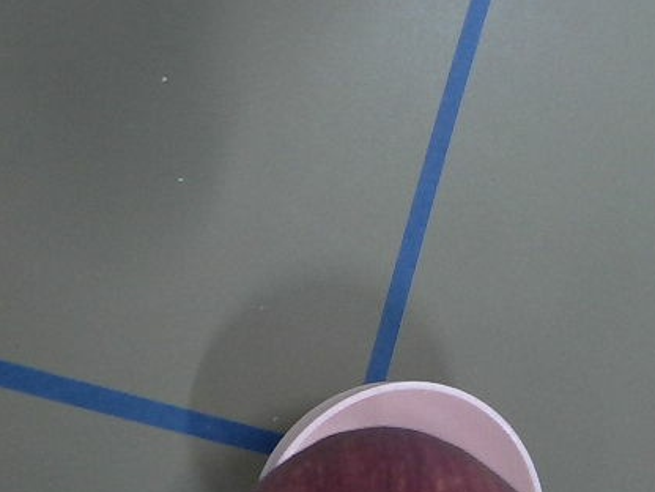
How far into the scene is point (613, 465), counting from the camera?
Along the camera's viewing axis, point (613, 465) is 14.8 inches out.
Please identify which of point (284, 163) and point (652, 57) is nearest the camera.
Comparing point (284, 163) with point (652, 57), the nearer to the camera is point (284, 163).
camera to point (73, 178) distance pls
In this image, the depth of point (73, 178) is roughly 11.9 inches.
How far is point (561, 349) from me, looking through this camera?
The camera is separated from point (561, 349) by 14.5 inches.
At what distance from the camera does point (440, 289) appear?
As far as I can tell, point (440, 289) is 13.7 inches from the camera.
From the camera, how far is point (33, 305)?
The picture puts point (33, 305) at a depth of 11.8 inches.
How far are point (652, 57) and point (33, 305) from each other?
Between point (652, 57) and point (33, 305), the distance is 12.8 inches.
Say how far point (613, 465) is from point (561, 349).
Taking depth into account, point (613, 465) and point (561, 349) are 2.6 inches apart.
